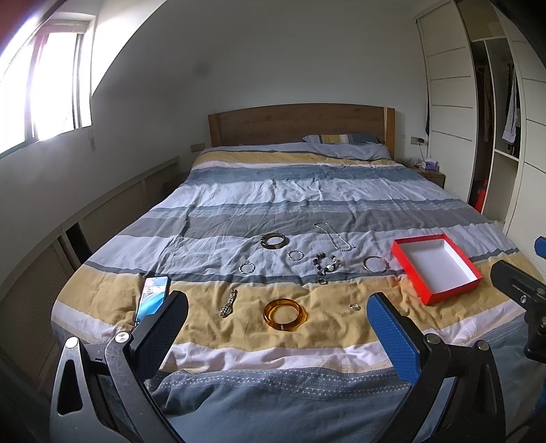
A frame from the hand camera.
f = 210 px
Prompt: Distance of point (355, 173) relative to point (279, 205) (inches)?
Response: 27.2 inches

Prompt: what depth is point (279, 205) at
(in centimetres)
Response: 83.6 centimetres

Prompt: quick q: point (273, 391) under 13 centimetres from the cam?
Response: nope

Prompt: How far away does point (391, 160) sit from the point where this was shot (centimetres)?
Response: 153.2 centimetres

